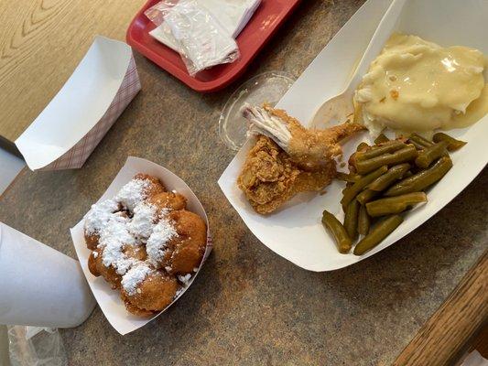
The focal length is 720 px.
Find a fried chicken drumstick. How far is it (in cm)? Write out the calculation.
Location: (287, 157)
Opposite edges: (239, 186), (355, 123)
Span in the image = sqrt((355 - 239)^2 + (186 - 123)^2) = 132 px
True span: about 10.7 cm
Depth = focal length * true span / span in the image = 720 * 10.7 / 132 = 58.4 cm
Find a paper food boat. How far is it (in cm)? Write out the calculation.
Location: (83, 252)
Opposite edges: (107, 319), (160, 166)
Span in the image = sqrt((160 - 107)^2 + (319 - 166)^2) = 162 px
True span: about 14.6 cm
Depth = focal length * true span / span in the image = 720 * 14.6 / 162 = 64.9 cm
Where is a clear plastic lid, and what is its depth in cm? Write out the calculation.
Location: (251, 96)
Opposite edges: (221, 137), (281, 71)
Span in the image = sqrt((281 - 221)^2 + (137 - 71)^2) = 89 px
True span: about 8.5 cm
Depth = focal length * true span / span in the image = 720 * 8.5 / 89 = 68.8 cm
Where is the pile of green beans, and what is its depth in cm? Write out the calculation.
Location: (386, 188)
Opposite edges: (335, 239), (441, 133)
Span in the image = sqrt((441 - 335)^2 + (239 - 133)^2) = 150 px
True span: about 11.4 cm
Depth = focal length * true span / span in the image = 720 * 11.4 / 150 = 54.7 cm
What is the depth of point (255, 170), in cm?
57.7
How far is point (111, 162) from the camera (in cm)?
73.4
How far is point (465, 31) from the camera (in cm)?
57.8
